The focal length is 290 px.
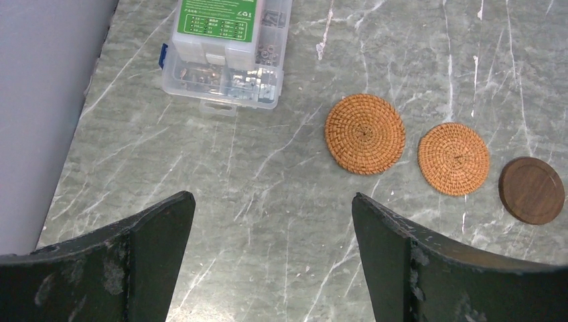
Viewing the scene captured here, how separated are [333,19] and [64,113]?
370 mm

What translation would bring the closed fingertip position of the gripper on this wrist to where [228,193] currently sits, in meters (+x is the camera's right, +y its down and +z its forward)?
(-0.061, 0.020, 0.205)

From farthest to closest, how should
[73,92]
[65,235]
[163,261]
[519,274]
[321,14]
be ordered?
[321,14] → [73,92] → [65,235] → [163,261] → [519,274]

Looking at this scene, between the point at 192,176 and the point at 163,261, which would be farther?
the point at 192,176

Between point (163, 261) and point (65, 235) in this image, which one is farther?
point (65, 235)

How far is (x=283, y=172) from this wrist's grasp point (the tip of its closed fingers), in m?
0.21

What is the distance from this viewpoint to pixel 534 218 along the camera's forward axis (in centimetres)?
37.7

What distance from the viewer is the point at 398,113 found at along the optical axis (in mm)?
386

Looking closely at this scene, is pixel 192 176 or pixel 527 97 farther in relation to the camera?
pixel 527 97

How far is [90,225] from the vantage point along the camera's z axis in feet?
1.10

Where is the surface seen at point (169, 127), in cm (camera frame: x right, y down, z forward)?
(-14.3, -4.4, 36.0)

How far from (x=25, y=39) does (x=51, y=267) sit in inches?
13.16

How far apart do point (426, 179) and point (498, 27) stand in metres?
0.26

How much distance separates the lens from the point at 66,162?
0.34m

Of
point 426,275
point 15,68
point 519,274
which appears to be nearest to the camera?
point 519,274

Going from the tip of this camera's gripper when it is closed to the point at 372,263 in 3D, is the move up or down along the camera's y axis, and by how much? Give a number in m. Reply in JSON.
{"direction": "down", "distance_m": 0.023}

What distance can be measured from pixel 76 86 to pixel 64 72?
0.085 ft

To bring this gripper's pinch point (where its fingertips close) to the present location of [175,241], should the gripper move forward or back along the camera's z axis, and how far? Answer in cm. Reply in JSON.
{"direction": "back", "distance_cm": 2.6}

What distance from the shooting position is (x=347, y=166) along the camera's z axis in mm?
368

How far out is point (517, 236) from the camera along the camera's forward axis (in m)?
0.38

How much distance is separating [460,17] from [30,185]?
1.994 feet

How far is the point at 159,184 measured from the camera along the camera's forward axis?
349 millimetres

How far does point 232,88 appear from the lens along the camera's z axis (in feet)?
1.09

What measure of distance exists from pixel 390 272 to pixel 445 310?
32 mm

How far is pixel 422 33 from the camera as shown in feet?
1.36

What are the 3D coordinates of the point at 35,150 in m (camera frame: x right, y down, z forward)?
(-0.276, -0.014, 0.319)

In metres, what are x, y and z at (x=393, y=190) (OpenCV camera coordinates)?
(0.142, 0.036, 0.373)
